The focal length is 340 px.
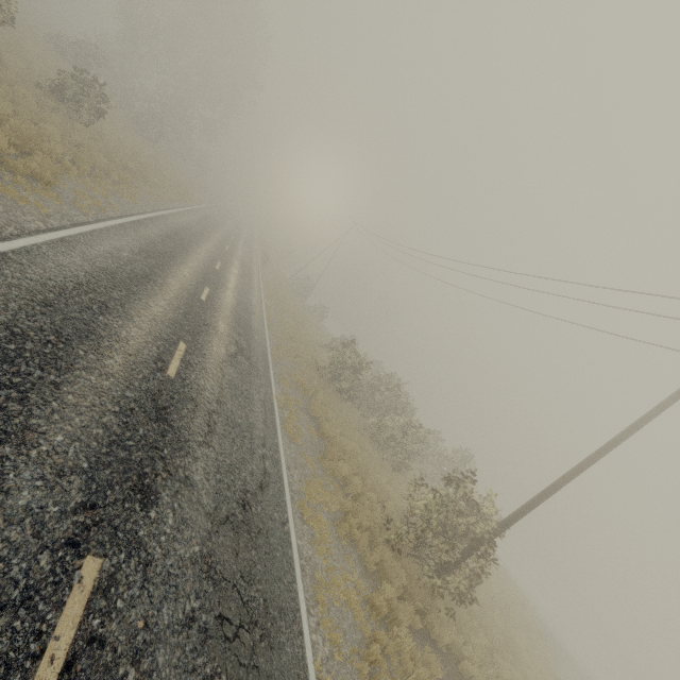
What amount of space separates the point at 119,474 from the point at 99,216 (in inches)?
391

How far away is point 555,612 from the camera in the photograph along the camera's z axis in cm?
3234

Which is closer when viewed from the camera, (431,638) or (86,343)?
(86,343)

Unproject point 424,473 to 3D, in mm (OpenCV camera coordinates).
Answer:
(6106, 9639, 24578)

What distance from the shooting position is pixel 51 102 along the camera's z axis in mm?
14758

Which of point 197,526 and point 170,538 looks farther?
point 197,526

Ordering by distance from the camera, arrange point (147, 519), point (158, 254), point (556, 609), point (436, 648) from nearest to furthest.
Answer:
point (147, 519) → point (436, 648) → point (158, 254) → point (556, 609)

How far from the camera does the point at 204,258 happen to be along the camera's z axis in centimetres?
1720

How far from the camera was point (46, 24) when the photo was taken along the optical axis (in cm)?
3422

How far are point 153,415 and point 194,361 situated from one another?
2.79 metres

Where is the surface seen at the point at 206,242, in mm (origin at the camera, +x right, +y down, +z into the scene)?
(-8028, -5853, 20469)

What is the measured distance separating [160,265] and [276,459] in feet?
25.7

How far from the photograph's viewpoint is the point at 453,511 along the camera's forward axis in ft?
33.8

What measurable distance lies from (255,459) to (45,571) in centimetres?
464

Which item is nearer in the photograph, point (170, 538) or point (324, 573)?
point (170, 538)

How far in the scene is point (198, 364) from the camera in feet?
28.5

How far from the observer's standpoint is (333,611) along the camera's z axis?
6.60 m

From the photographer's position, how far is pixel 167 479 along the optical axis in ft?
17.2

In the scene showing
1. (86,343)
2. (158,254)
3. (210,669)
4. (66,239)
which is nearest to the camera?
(210,669)

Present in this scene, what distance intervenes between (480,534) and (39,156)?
17.3m

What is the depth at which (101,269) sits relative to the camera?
27.3 feet

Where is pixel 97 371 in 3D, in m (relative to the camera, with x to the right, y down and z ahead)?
(-4.08, 0.53, 5.71)
